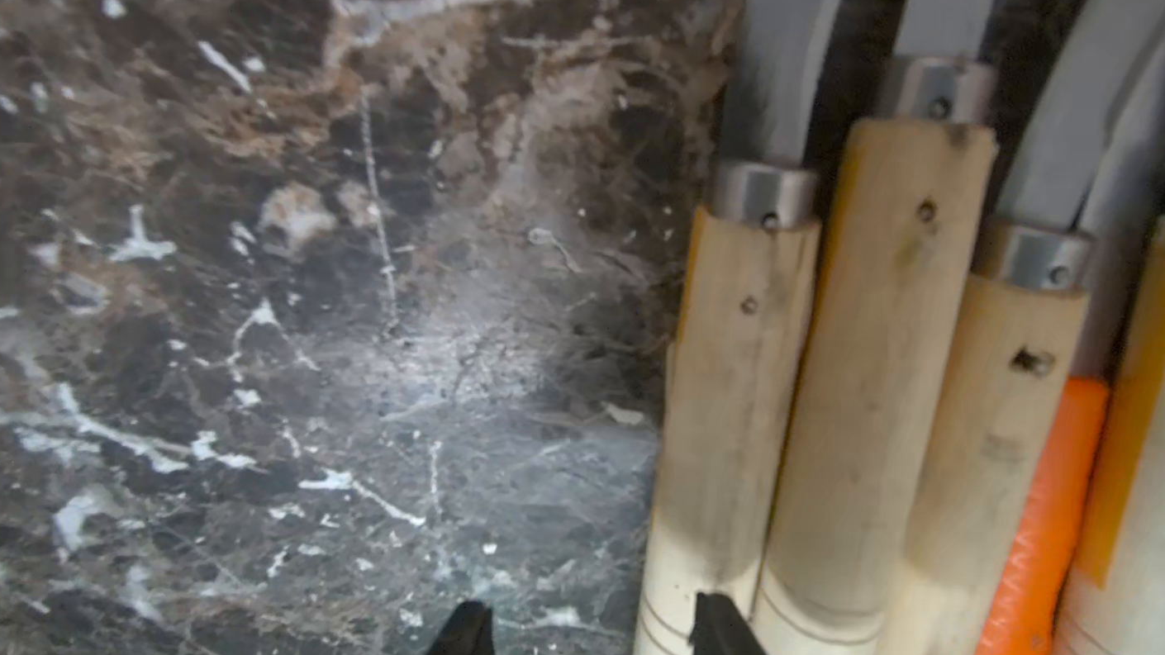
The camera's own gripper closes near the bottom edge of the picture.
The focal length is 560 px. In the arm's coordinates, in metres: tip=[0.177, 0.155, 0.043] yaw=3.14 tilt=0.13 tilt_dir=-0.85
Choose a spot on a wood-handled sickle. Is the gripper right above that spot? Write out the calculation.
Wood-handled sickle: pixel (739, 377)
Spot straight below the gripper: (611, 488)
Offset right in the picture ≈ 0.022 m
Offset up in the picture ≈ 0.039 m
Picture right, in the arm's axes = (cos(yaw), sin(yaw)) = (cos(3.14), sin(3.14)) = (-1.000, 0.002)
Picture up, in the arm's axes = (-sin(yaw), cos(yaw)) = (-0.002, -1.000)
Move = offset right × picture right + offset up × picture up = 0.022 × (-1.000, 0.002) + 0.039 × (-0.002, -1.000) = (-0.022, -0.039) m
New position = tip + move = (0.177, 0.155) + (-0.022, -0.039) = (0.155, 0.116) m
Length of the move = √((-0.022)² + (-0.039)²) = 0.045 m
Lined up (within 0.02 m)? 0.045 ≥ 0.02, so no
